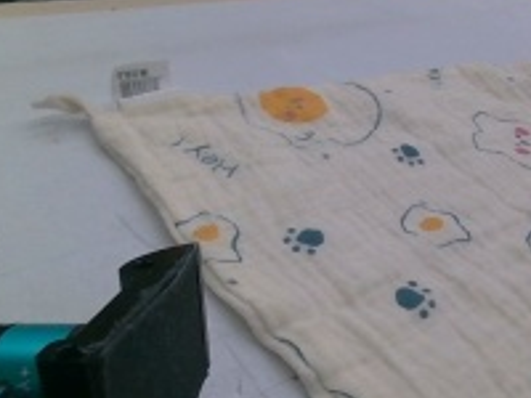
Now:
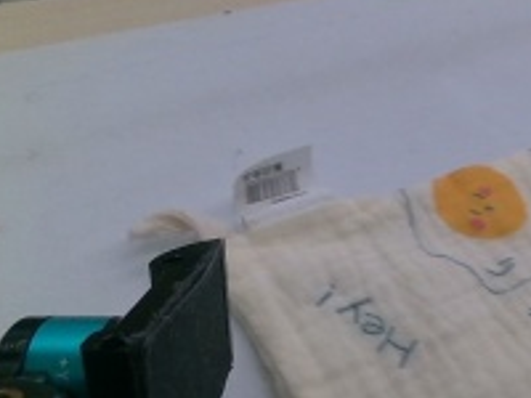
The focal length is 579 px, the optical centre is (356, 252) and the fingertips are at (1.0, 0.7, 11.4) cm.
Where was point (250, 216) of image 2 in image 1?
[123, 99]
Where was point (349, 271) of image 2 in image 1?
[194, 131]
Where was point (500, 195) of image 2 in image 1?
[309, 101]
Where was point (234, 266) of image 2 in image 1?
[110, 125]
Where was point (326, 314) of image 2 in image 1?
[176, 151]
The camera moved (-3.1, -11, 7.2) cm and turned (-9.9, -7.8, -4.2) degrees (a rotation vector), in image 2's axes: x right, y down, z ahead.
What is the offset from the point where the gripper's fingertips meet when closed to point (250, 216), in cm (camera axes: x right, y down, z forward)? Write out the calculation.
Match in image 1: (123, 99)
Lens distortion: small
Without the rotation = (123, 99) rotated by (9.9, 7.8, 4.2) degrees = (214, -19)
Disparity in y = -19 - 216 = -235 px
Pixels from centre = -19 - 252 = -271 px
Depth = (focal length * move down - pixels from centre * move ahead) / disparity = (579 * (-11) - (-271) * 7.2) / (-235) = (-6369 - (-1951.2)) / (-235) = -4417.8 / (-235) = 18.8 cm
Right of the camera = (x - centre x) * depth / focal length = (250 - 356) * 18.8 / 579 = -3.4 cm
Down from the camera = (y - centre y) * depth / focal length = (216 - 252) * 18.8 / 579 = -1.2 cm
Offset = (right, down, depth) - fingertips = (-3.4, -1.2, 18.8) - (1.0, 0.7, 11.4) = (-4.4, -1.9, 7.4) cm
Between the fingers? no
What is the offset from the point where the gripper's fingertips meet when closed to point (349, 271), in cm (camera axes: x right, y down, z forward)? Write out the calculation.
Match in image 1: (194, 131)
Lens distortion: small
Without the rotation = (194, 131) rotated by (9.9, 7.8, 4.2) degrees = (283, 17)
Disparity in y = 17 - 271 = -254 px
Pixels from centre = 17 - 252 = -235 px
Depth = (focal length * move down - pixels from centre * move ahead) / disparity = (579 * (-11) - (-235) * 7.2) / (-254) = (-6369 - (-1692)) / (-254) = -4677 / (-254) = 18.4 cm
Right of the camera = (x - centre x) * depth / focal length = (349 - 356) * 18.4 / 579 = -0.2 cm
Down from the camera = (y - centre y) * depth / focal length = (271 - 252) * 18.4 / 579 = 0.6 cm
Offset = (right, down, depth) - fingertips = (-0.2, 0.6, 18.4) - (1.0, 0.7, 11.4) = (-1.2, -0.1, 7.0) cm
Between the fingers? no
